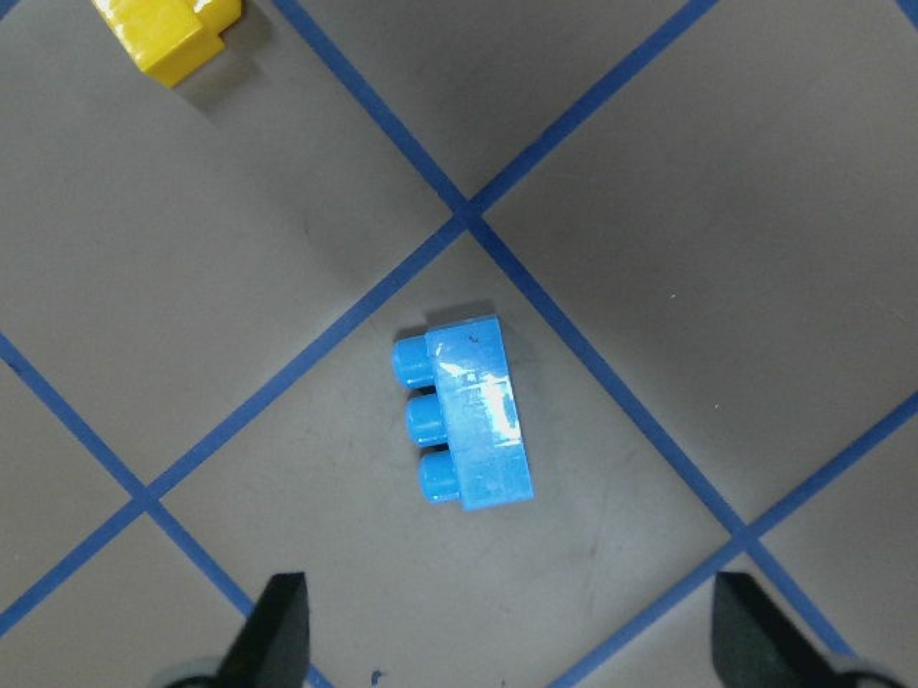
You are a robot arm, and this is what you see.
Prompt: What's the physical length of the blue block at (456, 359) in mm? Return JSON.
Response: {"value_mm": 93}

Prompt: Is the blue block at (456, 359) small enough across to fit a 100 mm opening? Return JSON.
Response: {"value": true}

